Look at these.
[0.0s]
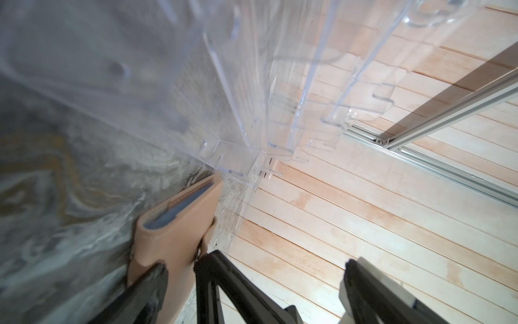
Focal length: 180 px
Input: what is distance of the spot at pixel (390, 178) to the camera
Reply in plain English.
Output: I'd say 66.8 centimeters.
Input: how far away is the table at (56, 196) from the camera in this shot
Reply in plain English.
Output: The camera is 4.7 centimeters from the table at (56, 196).
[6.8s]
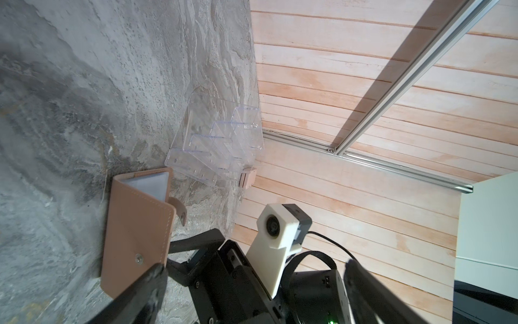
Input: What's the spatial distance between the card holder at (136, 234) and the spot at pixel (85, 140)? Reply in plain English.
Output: Somewhere around 8.1 centimeters.
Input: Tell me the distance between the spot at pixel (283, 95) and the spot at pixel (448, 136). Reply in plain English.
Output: About 56.1 centimeters.
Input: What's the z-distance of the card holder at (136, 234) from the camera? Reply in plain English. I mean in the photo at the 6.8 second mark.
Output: It's roughly 15.9 centimeters from the lens.
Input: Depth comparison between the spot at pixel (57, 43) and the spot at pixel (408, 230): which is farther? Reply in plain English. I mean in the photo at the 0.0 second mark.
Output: It would be the spot at pixel (408, 230).
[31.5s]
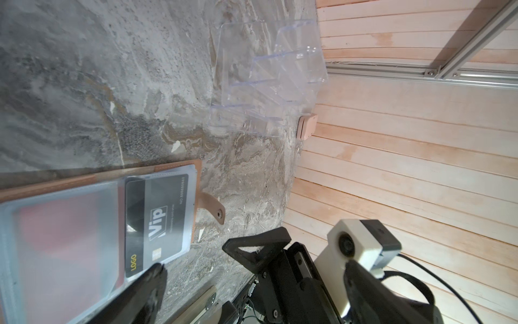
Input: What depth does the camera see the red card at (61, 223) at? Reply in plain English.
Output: About 11.4 centimeters from the camera.
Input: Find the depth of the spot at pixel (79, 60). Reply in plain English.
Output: Somewhere near 10.5 centimeters.
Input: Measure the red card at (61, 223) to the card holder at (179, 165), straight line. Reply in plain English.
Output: Roughly 9.3 centimeters in a straight line.
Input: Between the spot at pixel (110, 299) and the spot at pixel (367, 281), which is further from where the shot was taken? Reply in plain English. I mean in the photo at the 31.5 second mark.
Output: The more distant is the spot at pixel (110, 299).
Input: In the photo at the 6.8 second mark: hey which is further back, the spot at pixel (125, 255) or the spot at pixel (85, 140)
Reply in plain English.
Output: The spot at pixel (125, 255) is further away.
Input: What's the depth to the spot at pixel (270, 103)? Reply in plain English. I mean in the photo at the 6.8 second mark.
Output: Somewhere near 70.9 centimeters.
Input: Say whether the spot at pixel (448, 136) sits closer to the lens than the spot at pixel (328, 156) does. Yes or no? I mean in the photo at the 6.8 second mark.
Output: yes
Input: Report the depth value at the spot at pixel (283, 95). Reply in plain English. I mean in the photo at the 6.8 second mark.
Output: Around 64.8 centimeters.
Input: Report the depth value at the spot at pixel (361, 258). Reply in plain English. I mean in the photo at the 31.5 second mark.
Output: About 13.2 centimeters from the camera.
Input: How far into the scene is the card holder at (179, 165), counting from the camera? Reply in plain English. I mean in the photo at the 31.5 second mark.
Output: 18.9 centimeters, roughly.
